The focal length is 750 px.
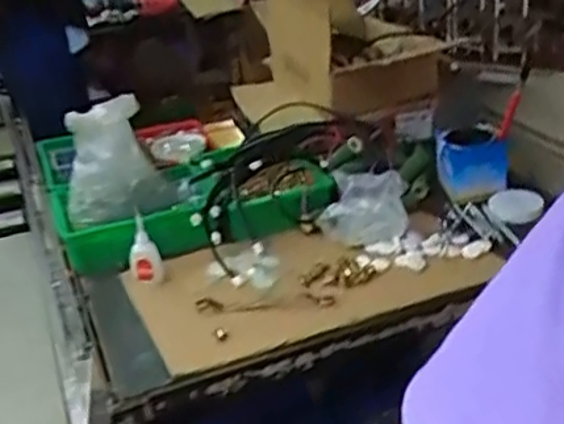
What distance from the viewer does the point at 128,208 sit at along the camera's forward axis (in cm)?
116.4

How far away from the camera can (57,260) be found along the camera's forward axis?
119.8 cm

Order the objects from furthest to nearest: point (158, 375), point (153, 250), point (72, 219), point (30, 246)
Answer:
point (30, 246) → point (72, 219) → point (153, 250) → point (158, 375)

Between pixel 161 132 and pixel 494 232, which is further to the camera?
pixel 161 132

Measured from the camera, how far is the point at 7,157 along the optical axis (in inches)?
59.03

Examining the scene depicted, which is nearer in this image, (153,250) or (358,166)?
(153,250)

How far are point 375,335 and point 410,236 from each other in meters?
0.193

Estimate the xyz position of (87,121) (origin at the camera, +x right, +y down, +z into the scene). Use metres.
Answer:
(-0.268, -0.124, 1.053)

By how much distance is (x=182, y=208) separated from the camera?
3.792ft

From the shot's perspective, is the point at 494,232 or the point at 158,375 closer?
the point at 158,375

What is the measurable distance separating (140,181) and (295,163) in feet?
0.802

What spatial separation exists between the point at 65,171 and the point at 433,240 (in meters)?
0.573

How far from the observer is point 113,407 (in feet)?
2.836

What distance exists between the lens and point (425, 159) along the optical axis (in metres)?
1.240

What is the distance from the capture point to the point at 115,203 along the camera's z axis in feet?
3.783

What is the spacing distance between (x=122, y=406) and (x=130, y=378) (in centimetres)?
5.9

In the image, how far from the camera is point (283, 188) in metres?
1.188

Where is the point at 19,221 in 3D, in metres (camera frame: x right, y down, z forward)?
(-0.450, 0.017, 1.316)

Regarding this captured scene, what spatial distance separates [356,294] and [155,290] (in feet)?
0.925

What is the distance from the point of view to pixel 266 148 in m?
1.165

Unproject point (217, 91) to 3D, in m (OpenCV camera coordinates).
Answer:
(-0.213, -0.399, 2.515)

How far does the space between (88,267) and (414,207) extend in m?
0.506

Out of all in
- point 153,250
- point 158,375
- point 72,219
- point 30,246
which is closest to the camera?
point 158,375
